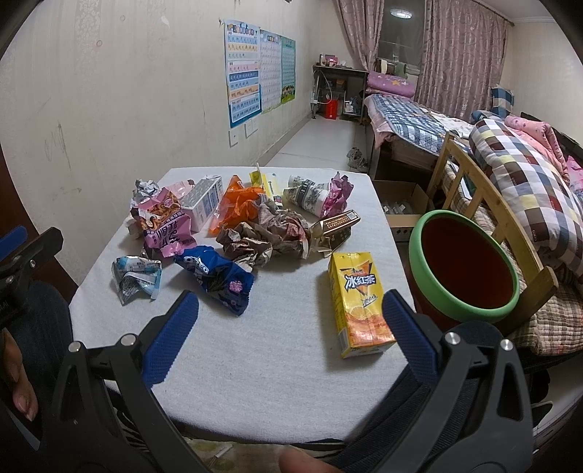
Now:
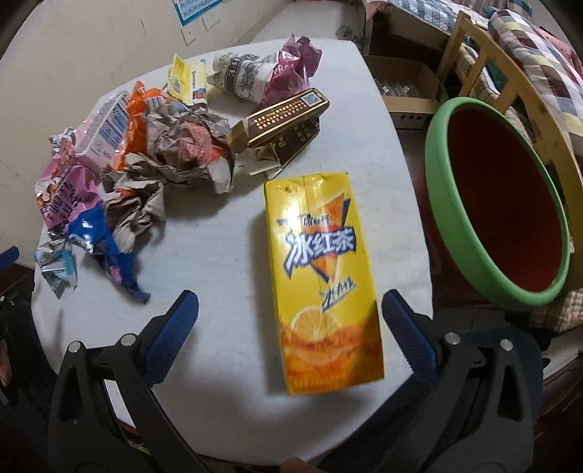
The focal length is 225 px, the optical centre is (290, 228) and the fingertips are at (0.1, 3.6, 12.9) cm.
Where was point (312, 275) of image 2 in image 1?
[357, 292]
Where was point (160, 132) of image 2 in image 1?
[270, 216]
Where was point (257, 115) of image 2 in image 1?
[326, 221]
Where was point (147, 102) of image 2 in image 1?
[259, 195]
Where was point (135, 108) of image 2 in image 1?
[240, 195]
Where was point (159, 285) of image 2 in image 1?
[251, 306]
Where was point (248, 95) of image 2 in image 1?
[310, 208]
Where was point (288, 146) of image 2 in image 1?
[335, 241]
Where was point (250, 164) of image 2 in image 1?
[316, 247]
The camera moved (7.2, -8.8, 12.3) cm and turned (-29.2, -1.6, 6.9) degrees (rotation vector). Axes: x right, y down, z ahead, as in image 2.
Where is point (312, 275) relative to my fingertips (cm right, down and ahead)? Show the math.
In image 1: (357, 292)
Lens distortion: small
Without the rotation = (357, 292) rotated by (29.2, 1.6, -6.9) degrees = (364, 166)
Parallax in y = 166 - 275 = -109 px
Pixels from centre = 166 - 228 = -62 px
Depth = (focal length * move down - pixels from centre * move ahead) / parallax = (225 * (-8.8) - (-62) * 12.3) / (-109) = (-1980 - (-762.6)) / (-109) = -1217.4 / (-109) = 11.2 cm
Right of the camera = (x - centre x) * depth / focal length = (312 - 290) * 11.2 / 225 = 1.1 cm
Down from the camera = (y - centre y) * depth / focal length = (275 - 228) * 11.2 / 225 = 2.3 cm
Offset = (right, down, depth) - fingertips = (1.1, 2.3, 11.2) - (0.1, 3.6, 12.9) = (1.0, -1.3, -1.7) cm
Is that point where the fingertips would close? maybe
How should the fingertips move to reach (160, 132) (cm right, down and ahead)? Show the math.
In image 1: (270, 216)
Lens distortion: too large to triangulate
Depth by eye: about 14.8 cm
Right of the camera: about -10.7 cm
Down from the camera: about -7.9 cm
Offset = (right, down, depth) - fingertips = (-10.7, -7.9, 14.8) - (0.1, 3.6, 12.9) = (-10.8, -11.5, 1.9) cm
Is that point where the fingertips would close? no
